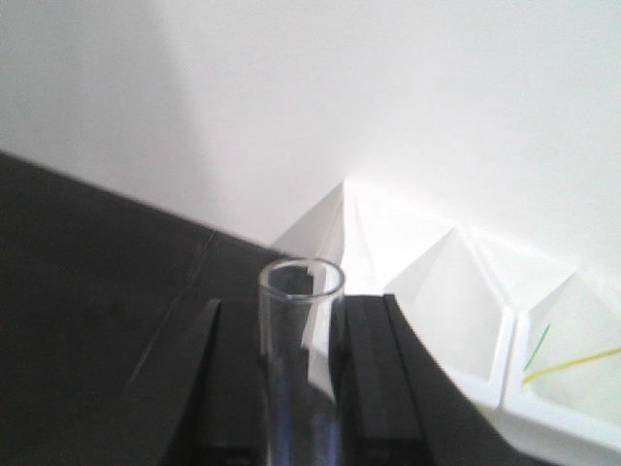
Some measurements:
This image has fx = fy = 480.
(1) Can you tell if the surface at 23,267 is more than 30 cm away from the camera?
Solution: Yes
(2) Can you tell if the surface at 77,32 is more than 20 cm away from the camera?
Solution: Yes
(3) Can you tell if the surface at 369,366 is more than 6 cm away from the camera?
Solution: Yes
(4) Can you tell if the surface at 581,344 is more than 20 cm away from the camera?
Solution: Yes
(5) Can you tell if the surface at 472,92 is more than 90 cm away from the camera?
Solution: No
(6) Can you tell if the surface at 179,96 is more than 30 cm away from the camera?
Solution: Yes
